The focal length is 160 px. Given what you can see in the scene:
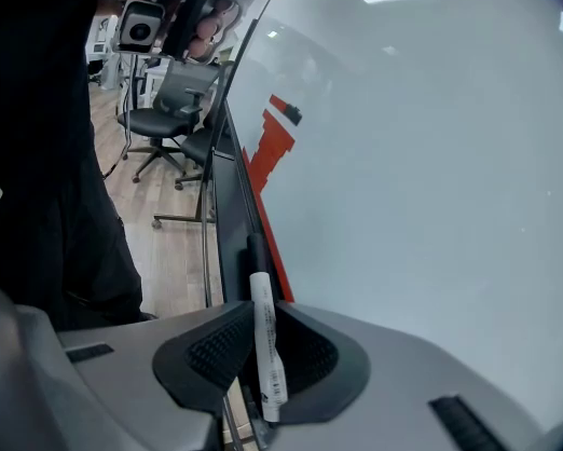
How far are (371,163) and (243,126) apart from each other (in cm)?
28.6

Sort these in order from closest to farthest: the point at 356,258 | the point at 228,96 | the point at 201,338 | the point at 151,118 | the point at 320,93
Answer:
the point at 201,338
the point at 356,258
the point at 320,93
the point at 228,96
the point at 151,118

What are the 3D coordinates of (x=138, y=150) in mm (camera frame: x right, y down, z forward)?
(-1260, -678, 1069)

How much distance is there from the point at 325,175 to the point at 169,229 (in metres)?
1.17

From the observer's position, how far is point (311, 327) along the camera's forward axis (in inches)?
2.99

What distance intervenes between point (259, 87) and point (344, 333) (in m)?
0.35

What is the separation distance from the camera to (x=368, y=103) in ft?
0.28

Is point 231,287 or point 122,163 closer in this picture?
point 231,287

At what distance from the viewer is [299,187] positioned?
0.14 m

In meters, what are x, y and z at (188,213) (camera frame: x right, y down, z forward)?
(-0.686, -0.092, 1.091)

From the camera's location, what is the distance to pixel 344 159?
0.10 meters

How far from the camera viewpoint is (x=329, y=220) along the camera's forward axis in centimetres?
11.3

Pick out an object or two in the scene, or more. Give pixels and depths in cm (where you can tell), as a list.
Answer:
- marker [264,345]: 9.8 cm
- dark tray [235,202]: 20.2 cm
- whiteboard [442,166]

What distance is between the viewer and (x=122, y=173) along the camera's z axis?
977 millimetres

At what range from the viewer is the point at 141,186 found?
39.86 inches

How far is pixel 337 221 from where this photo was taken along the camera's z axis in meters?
0.11

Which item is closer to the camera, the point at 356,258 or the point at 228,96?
the point at 356,258

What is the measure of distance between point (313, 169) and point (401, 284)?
10.0cm
